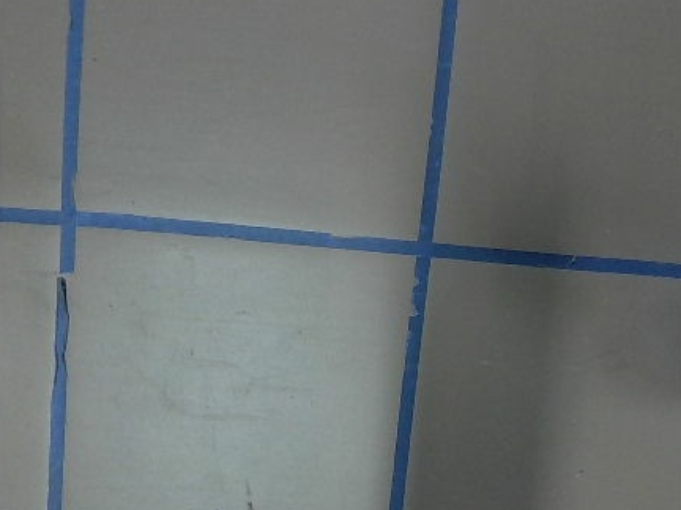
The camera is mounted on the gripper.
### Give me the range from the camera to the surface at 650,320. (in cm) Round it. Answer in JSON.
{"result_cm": 49}

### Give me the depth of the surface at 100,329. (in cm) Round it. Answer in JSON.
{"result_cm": 51}

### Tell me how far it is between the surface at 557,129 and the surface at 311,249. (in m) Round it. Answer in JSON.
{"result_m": 0.18}

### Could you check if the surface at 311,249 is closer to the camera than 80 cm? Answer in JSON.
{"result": true}

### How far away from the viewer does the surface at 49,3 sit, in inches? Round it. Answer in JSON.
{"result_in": 20}

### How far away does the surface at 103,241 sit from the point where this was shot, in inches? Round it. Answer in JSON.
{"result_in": 20}

